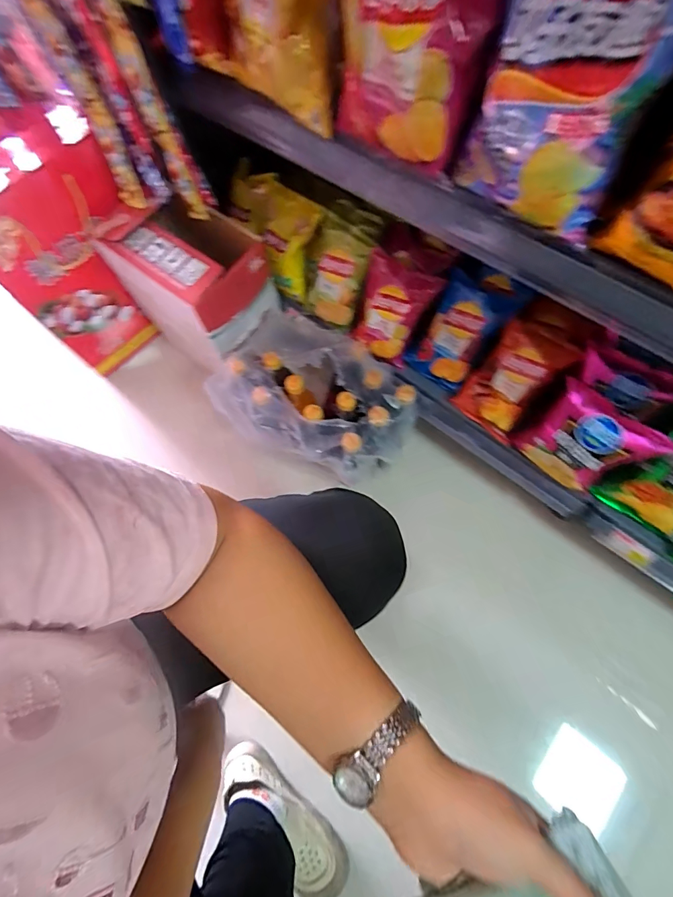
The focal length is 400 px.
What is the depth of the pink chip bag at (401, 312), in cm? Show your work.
Endpoints: (411, 266), (370, 353)
Real span ≈ 17.7 cm
Span in the image = sqrt((411 - 370)^2 + (353 - 266)^2) = 96 px
Depth = focal length * real span / span in the image = 400 * 17.7 / 96 = 73.8 cm
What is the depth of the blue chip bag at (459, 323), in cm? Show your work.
Endpoints: (498, 290), (441, 387)
Real span ≈ 20.9 cm
Span in the image = sqrt((498 - 441)^2 + (387 - 290)^2) = 113 px
Depth = focal length * real span / span in the image = 400 * 20.9 / 113 = 74.0 cm
